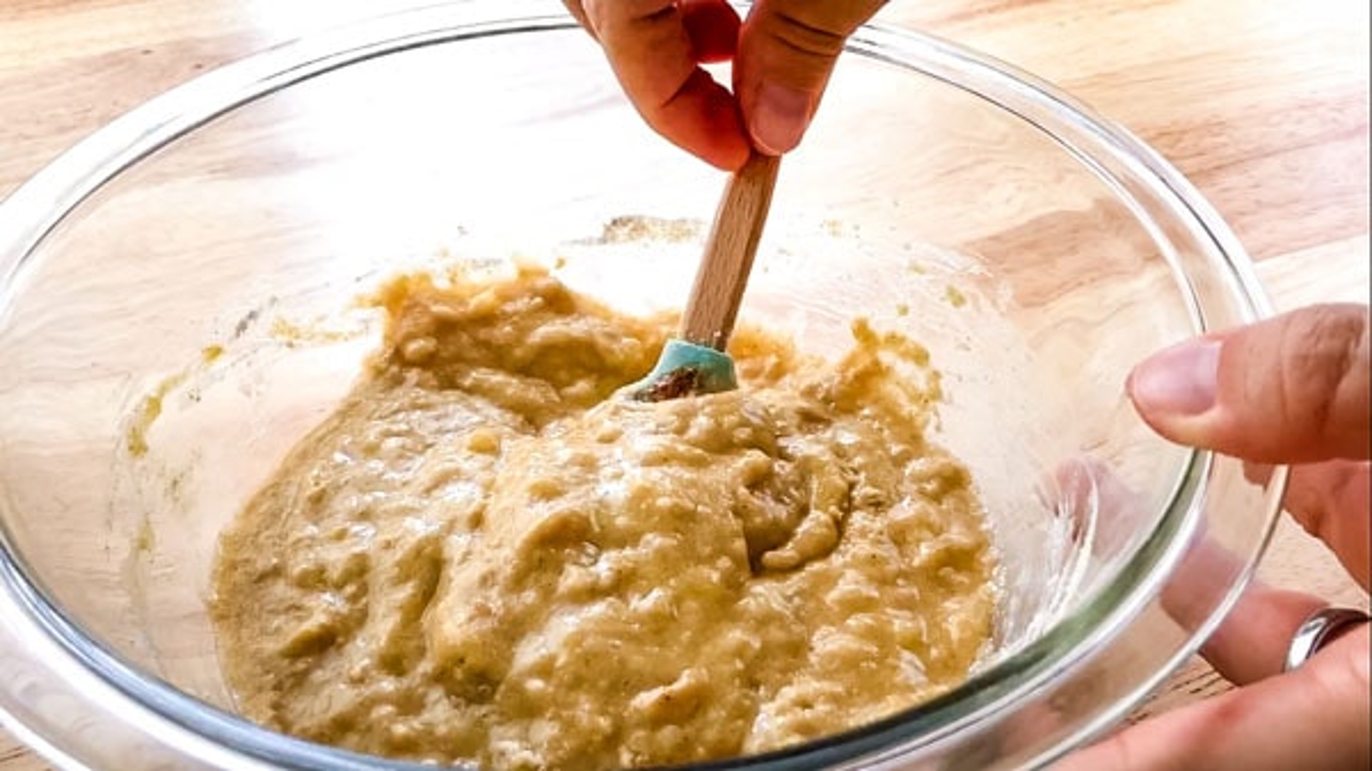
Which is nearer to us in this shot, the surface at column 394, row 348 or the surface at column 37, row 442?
Pretty sure it's the surface at column 37, row 442.

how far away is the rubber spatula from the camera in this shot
About 0.624 metres from the camera.

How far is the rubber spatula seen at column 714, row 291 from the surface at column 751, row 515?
0.072 metres or so.

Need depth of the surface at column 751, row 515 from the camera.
It's about 0.592 metres away.

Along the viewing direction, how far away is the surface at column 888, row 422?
Around 0.667 metres.

